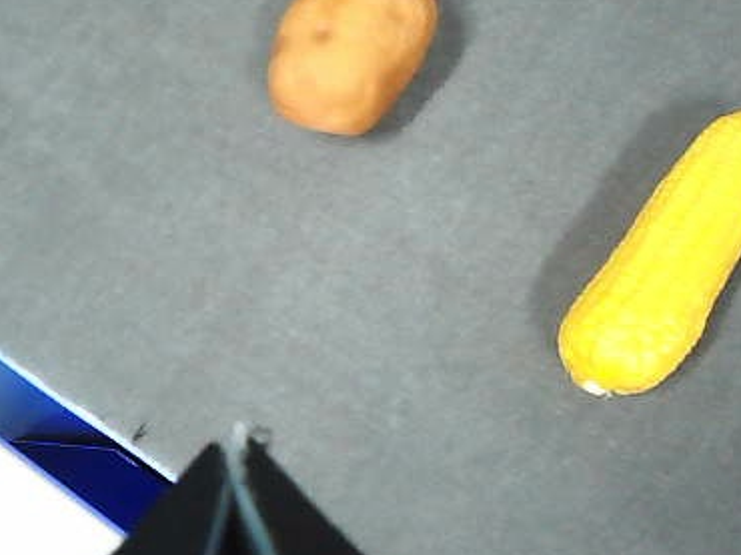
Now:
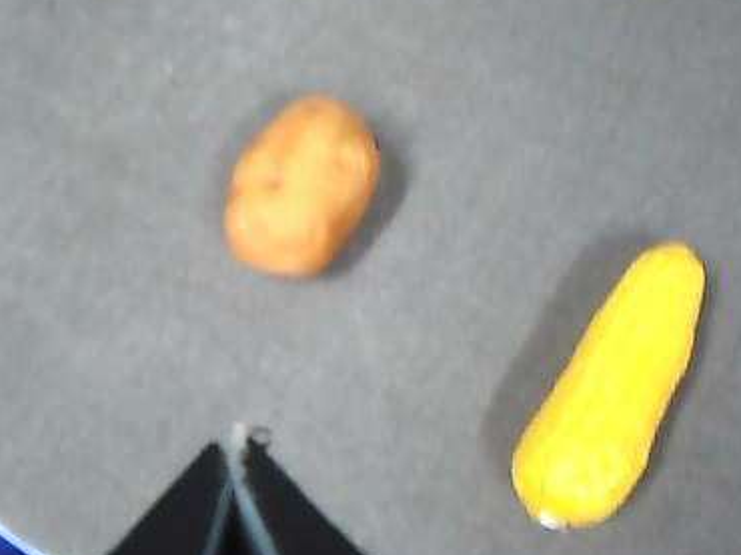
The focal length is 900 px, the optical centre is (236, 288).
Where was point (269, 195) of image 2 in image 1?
[318, 47]
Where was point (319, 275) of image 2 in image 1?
[366, 135]
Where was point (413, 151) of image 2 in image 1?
[475, 4]
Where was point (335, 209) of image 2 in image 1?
[387, 64]
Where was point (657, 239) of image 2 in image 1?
[731, 106]
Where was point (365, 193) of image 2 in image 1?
[420, 48]
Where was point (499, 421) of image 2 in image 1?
[548, 291]
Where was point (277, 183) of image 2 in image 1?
[327, 34]
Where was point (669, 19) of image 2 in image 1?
out of view
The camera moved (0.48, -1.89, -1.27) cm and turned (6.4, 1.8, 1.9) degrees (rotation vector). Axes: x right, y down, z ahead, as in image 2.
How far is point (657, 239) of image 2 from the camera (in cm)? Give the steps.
In image 1: (731, 106)
Lens distortion: small
Corrected for the turn = (731, 106) rotated by (-6.4, -1.8, -1.9) degrees = (682, 196)
Parallax in y = 196 - 239 = -43 px
Pixels from centre = 196 - 288 = -92 px
Depth = (focal length · move down - pixels from centre · move ahead) / parallax = (900 · (-1.89) - (-92) · (-1.27)) / (-43) = (-1701 - 116.84) / (-43) = -1817.84 / (-43) = 42.3 cm
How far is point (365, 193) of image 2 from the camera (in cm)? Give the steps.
In image 1: (420, 48)
Lens distortion: small
Corrected for the turn = (420, 48) rotated by (-6.4, -1.8, -1.9) degrees = (381, 149)
Parallax in y = 149 - 193 = -44 px
Pixels from centre = 149 - 288 = -139 px
Depth = (focal length · move down - pixels from centre · move ahead) / parallax = (900 · (-1.89) - (-139) · (-1.27)) / (-44) = (-1701 - 176.53) / (-44) = -1877.53 / (-44) = 42.7 cm
